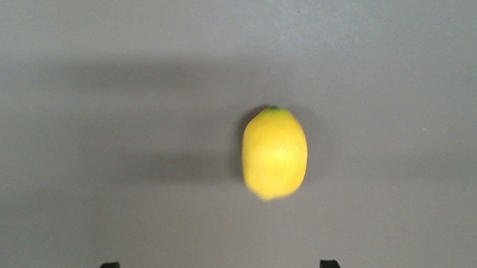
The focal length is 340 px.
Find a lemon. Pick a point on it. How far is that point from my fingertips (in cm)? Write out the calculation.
Where the fingertips would meet: at (220, 266), depth ≈ 16.4 cm
Lemon: at (274, 139), depth ≈ 28.8 cm
Ahead = object depth − fingertip depth = 28.8 − 16.4 = 12.4 cm
Right of the fingertips ≈ 3.7 cm
Down from the fingertips ≈ -6.4 cm
Straight-line distance = √(ahead² + right² + down²) = √(12.4² + 3.7² + (-6.4)²) = 14.4 cm
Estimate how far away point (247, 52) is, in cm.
31.8
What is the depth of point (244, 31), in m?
0.31
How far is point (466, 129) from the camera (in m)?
0.34
